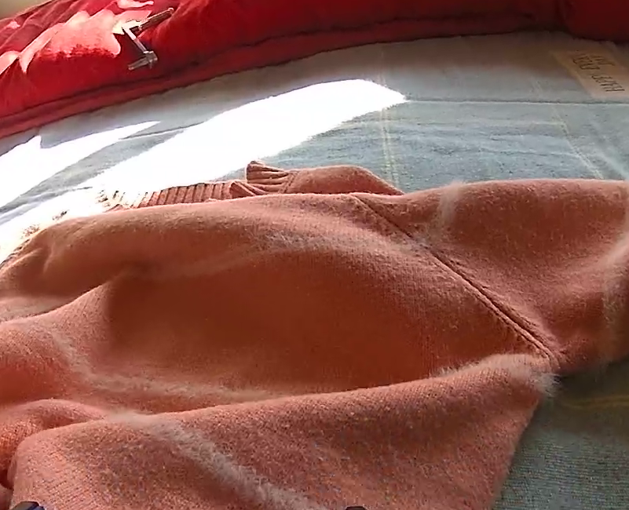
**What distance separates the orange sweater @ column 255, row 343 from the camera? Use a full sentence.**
The estimated depth of the orange sweater @ column 255, row 343 from the camera is 28.2 centimeters.

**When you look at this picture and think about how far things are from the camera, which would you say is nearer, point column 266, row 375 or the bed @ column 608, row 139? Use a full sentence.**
Between the bed @ column 608, row 139 and point column 266, row 375, the nearer to the camera turns out to be point column 266, row 375.

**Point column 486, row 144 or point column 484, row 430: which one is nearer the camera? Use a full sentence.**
Of point column 486, row 144 and point column 484, row 430, the one in front from the camera's view is point column 484, row 430.

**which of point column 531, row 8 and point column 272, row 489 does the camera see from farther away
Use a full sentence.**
Of point column 531, row 8 and point column 272, row 489, the more distant from the viewpoint is point column 531, row 8.

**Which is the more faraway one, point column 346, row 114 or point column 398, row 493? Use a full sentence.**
Of the two, point column 346, row 114 and point column 398, row 493, the farther is point column 346, row 114.

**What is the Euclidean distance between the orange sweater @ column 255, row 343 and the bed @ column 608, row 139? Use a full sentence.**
The distance separating the orange sweater @ column 255, row 343 and the bed @ column 608, row 139 is roughly 35.8 centimeters.

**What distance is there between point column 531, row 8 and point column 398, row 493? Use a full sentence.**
The straight-line distance between point column 531, row 8 and point column 398, row 493 is 65.6 centimeters.

